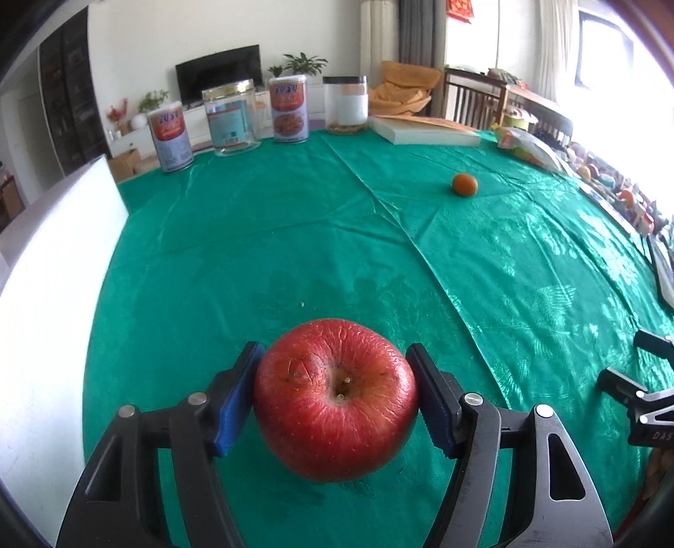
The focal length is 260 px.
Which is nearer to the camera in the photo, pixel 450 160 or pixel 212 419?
pixel 212 419

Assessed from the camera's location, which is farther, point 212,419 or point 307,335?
point 307,335

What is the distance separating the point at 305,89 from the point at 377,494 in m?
0.498

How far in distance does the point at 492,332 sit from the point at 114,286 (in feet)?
1.067

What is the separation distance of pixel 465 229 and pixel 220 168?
1.141ft

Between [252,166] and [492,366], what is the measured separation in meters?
0.371

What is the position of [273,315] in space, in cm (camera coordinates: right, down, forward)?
(-4.2, 2.7, 16.7)

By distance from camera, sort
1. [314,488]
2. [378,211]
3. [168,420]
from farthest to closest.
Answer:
[378,211]
[314,488]
[168,420]

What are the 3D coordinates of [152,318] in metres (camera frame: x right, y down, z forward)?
(-0.142, 0.033, 0.162)

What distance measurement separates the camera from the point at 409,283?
186 mm

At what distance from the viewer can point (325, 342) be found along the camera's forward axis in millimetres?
94

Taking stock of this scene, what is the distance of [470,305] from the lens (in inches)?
6.69

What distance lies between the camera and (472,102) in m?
1.605

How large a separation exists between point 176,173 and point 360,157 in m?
0.305

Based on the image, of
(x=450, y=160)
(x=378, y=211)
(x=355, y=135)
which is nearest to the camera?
(x=378, y=211)

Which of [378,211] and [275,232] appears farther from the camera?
[378,211]

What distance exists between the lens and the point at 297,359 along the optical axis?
0.087m

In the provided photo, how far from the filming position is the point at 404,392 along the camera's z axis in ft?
0.273

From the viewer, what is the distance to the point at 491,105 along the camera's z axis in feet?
4.737

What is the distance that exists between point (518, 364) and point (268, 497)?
0.167 m

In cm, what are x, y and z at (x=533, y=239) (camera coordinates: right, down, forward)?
(21.7, -3.9, 22.6)

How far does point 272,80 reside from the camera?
0.332 meters

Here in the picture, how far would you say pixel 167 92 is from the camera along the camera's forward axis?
175.6 cm
